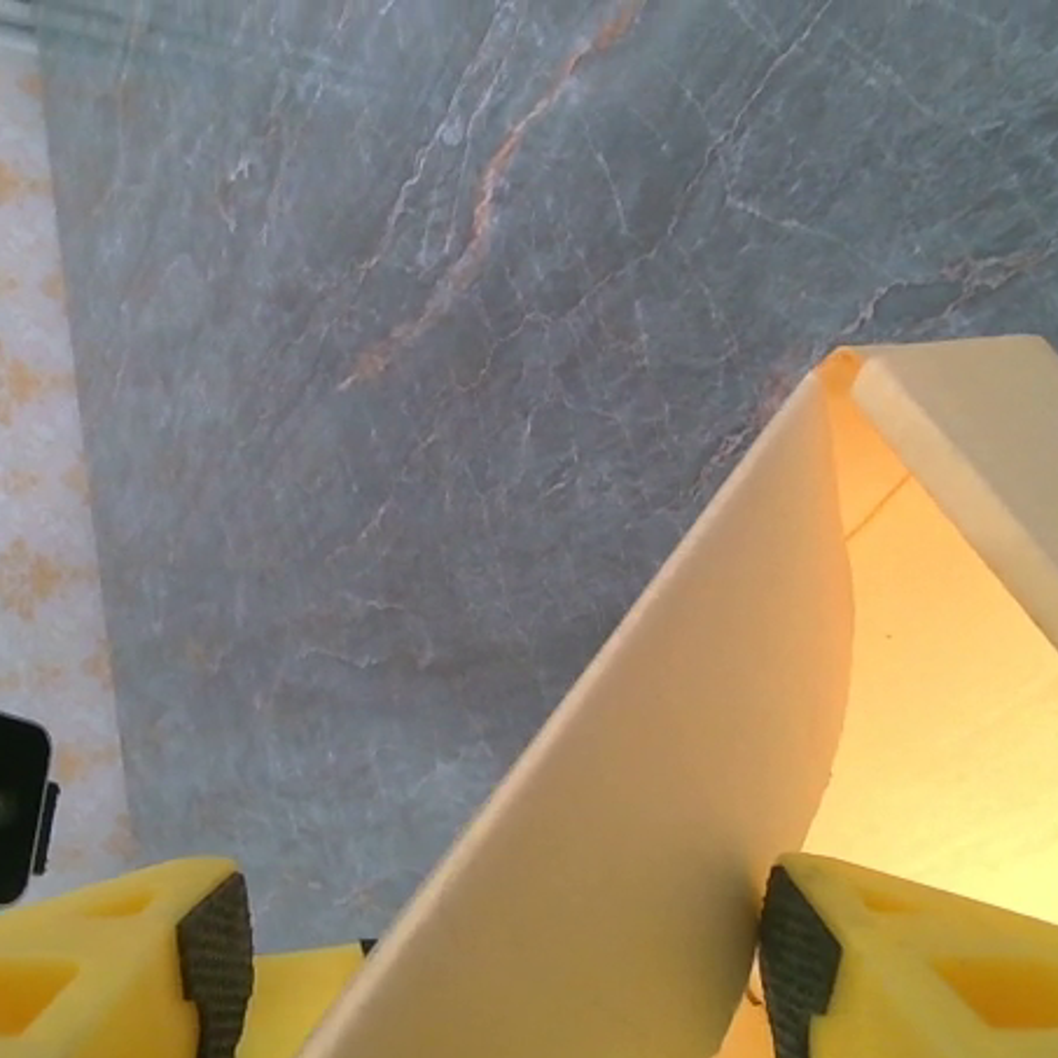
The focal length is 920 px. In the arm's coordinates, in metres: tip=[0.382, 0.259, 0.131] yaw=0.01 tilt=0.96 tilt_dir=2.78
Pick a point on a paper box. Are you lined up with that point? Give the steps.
Paper box: at (949, 596)
Where the gripper would land if it went straight down: (1002, 699)
Error right in the image ≈ -0.009 m
Error up in the image ≈ 0.017 m
Image right, in the arm's axes = (cos(yaw), sin(yaw)) = (cos(0.01), sin(0.01)) = (1.000, 0.010)
Image up, in the arm's axes = (-sin(yaw), cos(yaw)) = (-0.010, 1.000)
Move = error right × image right + error up × image up = -0.009 × (1.000, 0.010) + 0.017 × (-0.010, 1.000) = (-0.009, 0.017) m
New position = tip + move = (0.382, 0.259) + (-0.009, 0.017) = (0.373, 0.276) m
Distance to move = √((-0.009)² + 0.017²) = 0.019 m
Lined up (within 0.02 m)? 0.019 < 0.02, so yes
